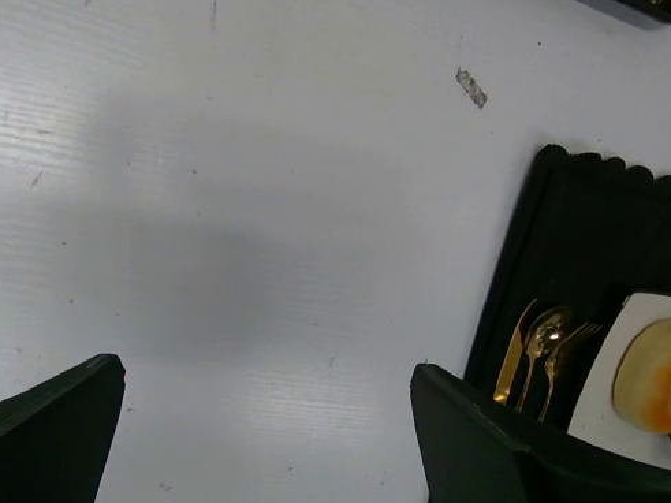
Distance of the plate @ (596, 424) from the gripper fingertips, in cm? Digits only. 41.9
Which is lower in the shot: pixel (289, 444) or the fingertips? pixel (289, 444)
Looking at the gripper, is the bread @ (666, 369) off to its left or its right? right
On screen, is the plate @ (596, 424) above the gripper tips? no
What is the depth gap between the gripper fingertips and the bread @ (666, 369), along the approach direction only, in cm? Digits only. 15.1
